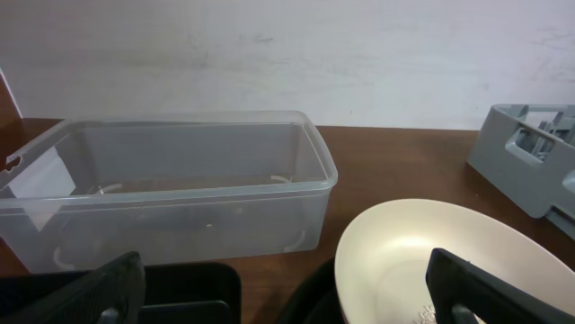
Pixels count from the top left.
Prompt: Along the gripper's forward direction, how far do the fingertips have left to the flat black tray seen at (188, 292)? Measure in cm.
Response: 11.0 cm

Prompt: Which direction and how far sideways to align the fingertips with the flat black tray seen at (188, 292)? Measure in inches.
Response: Left by 3.5 in

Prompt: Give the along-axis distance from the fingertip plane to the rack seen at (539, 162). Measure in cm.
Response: 27.0 cm

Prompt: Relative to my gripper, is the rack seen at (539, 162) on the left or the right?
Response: Right

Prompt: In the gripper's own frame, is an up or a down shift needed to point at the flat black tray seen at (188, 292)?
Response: Down

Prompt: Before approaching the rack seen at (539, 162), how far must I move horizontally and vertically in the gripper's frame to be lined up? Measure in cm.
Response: Right by 32.7 cm; down by 9.3 cm

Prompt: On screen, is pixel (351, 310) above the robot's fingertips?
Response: No

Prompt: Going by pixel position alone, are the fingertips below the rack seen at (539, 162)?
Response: Yes

